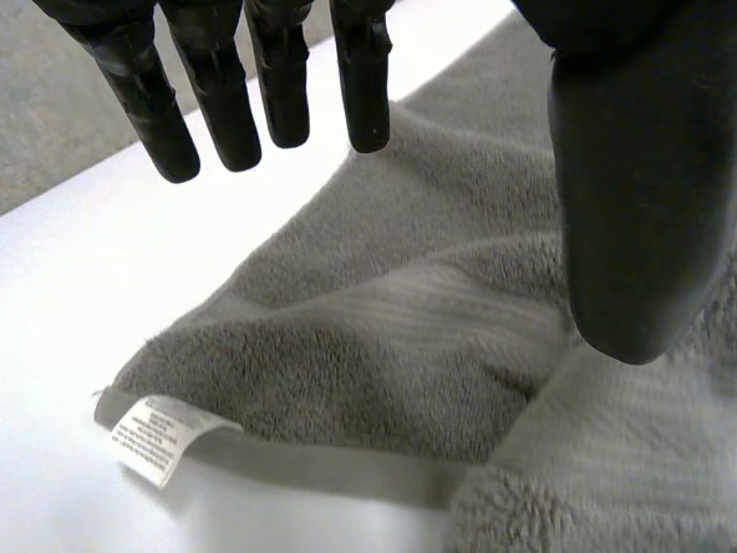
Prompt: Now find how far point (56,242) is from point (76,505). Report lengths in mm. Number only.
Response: 285

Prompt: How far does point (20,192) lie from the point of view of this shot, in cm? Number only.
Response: 51.8

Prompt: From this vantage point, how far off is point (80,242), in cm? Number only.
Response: 43.9

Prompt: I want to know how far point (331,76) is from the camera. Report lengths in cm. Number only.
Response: 56.8

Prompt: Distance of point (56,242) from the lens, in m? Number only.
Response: 0.448

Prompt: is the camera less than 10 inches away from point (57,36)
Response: no

